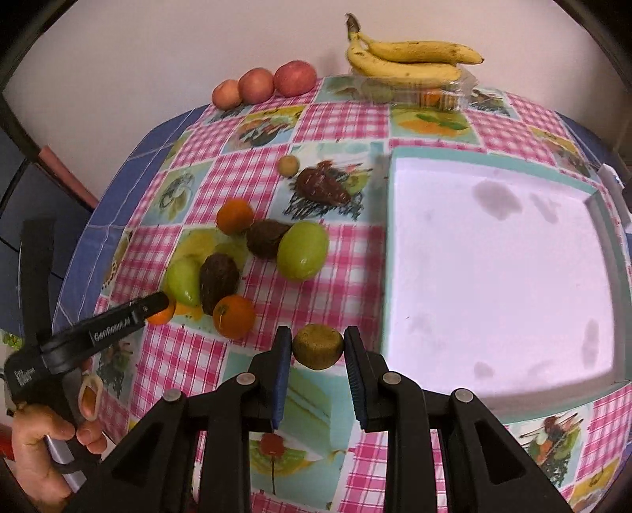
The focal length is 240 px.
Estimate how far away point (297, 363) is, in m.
0.177
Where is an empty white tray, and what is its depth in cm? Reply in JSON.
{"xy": [502, 268], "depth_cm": 16.0}
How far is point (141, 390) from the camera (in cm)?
19.4
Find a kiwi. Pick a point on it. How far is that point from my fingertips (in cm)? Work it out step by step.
Where the fingertips would meet: at (316, 337), depth ≈ 12.9 cm
Kiwi: at (318, 346), depth ≈ 10.7 cm
Forward = object depth − fingertip depth = 10.7 − 12.9 = -2.2 cm
Right of the fingertips ≈ 0.1 cm
Down from the fingertips ≈ -0.2 cm
Straight-line distance = √(forward² + right² + down²) = √((-2.2)² + 0.1² + (-0.2)²) = 2.2 cm
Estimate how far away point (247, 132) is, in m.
0.321
